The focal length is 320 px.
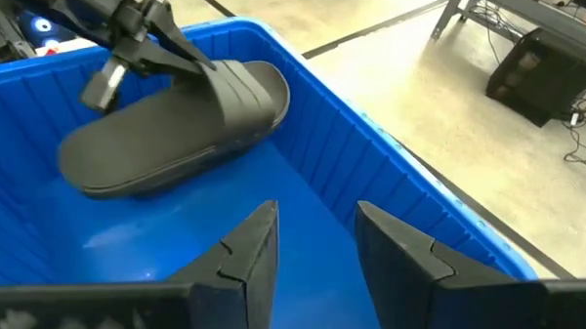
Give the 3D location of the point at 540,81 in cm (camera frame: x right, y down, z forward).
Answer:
(170.8, -57.2, 216.1)

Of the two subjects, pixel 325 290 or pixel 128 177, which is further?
pixel 325 290

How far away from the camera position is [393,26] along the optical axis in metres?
2.88

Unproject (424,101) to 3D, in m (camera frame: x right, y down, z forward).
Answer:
(0.942, -0.456, 2.270)

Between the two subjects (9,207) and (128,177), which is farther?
(9,207)

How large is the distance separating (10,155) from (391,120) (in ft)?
6.45

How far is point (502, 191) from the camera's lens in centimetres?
184.4

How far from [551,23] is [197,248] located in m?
2.79

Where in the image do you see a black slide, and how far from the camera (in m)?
(169,132), 0.338 m

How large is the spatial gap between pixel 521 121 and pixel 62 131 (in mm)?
2729

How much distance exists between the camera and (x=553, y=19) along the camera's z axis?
215.1cm

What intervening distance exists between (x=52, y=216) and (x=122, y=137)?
261 millimetres

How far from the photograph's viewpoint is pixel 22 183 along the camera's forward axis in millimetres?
445

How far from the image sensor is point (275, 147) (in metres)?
0.63

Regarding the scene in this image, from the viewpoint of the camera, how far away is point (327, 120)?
47.3 cm

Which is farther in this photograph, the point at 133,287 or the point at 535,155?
the point at 535,155

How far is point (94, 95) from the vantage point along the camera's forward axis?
28.8 centimetres

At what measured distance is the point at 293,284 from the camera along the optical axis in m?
0.47
